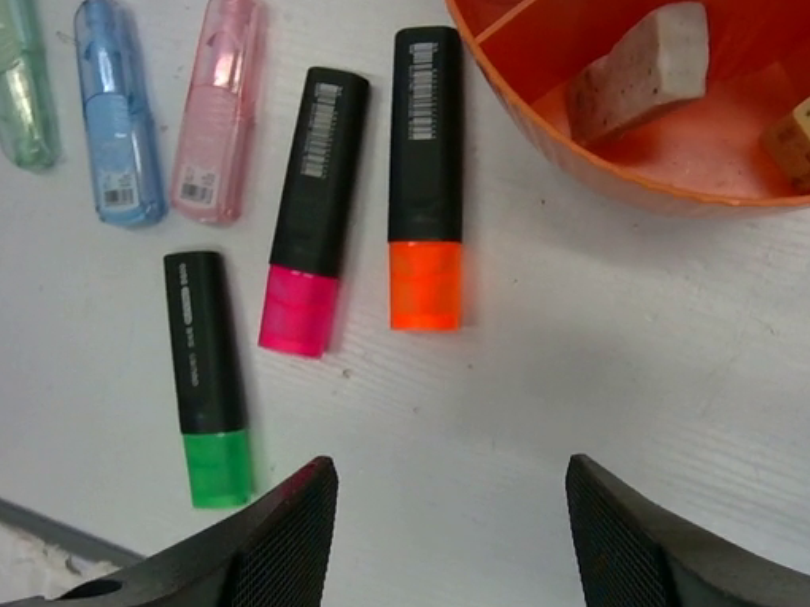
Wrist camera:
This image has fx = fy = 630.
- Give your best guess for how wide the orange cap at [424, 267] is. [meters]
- approx. 0.025 m
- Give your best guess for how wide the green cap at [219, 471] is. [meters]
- approx. 0.025 m
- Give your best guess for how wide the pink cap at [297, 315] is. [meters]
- approx. 0.026 m
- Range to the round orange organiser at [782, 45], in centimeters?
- approx. 16.1 cm
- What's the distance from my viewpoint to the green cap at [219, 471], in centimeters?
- approx. 25.5 cm
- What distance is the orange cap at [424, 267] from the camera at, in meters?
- approx. 0.223 m
